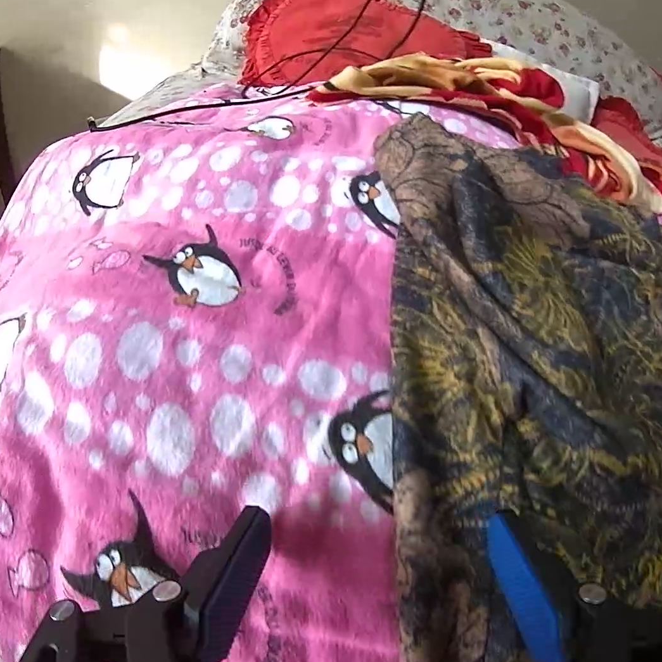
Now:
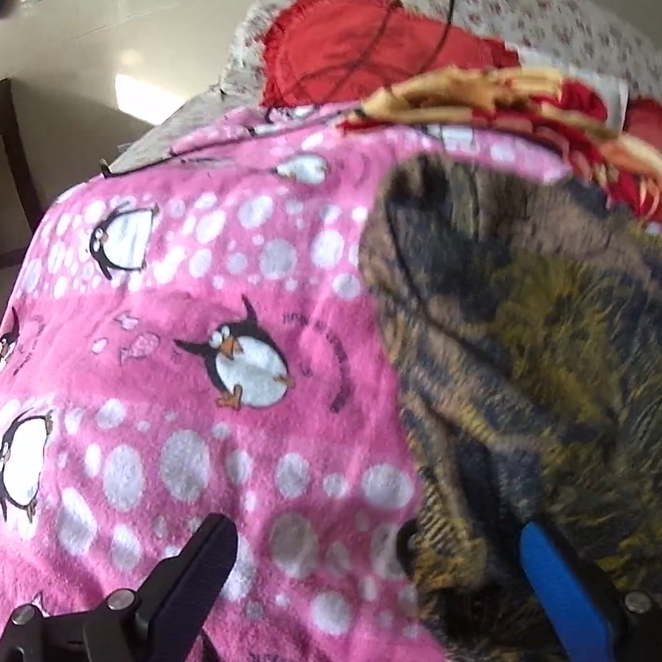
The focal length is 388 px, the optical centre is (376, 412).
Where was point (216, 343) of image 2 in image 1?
[180, 259]
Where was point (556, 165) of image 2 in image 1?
[507, 139]
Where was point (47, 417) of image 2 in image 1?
[21, 318]
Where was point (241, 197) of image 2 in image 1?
[213, 148]
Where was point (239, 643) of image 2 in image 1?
[172, 519]
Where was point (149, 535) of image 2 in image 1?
[99, 410]
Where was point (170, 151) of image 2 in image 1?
[152, 114]
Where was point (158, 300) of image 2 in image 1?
[130, 229]
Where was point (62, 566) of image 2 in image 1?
[16, 444]
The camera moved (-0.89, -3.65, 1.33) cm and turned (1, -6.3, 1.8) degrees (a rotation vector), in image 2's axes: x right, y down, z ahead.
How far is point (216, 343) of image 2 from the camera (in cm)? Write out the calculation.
Same point in image 1: (180, 259)
Lens distortion: too large to triangulate
Estimated depth ~ 15.0 cm
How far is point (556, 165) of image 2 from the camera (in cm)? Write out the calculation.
Same point in image 1: (507, 139)
Lens distortion: too large to triangulate
Estimated depth ~ 23.0 cm
